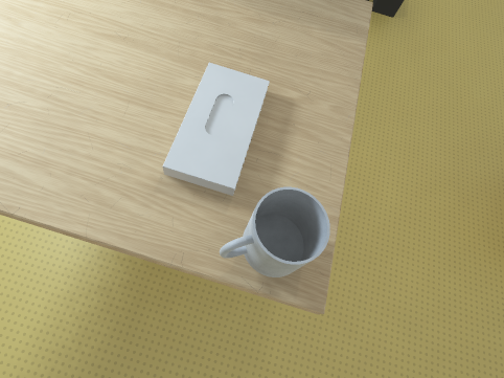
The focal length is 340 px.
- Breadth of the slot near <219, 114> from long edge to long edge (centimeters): 2.9 centimetres
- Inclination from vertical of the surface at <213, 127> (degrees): 89 degrees
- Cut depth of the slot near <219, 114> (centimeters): 0.4 centimetres
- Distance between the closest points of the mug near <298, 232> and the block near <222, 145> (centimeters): 4.4 centimetres
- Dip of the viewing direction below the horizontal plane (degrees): 67 degrees
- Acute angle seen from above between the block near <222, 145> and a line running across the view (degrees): 75 degrees
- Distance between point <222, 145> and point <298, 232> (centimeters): 16.5 centimetres
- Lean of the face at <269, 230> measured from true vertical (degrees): 90 degrees
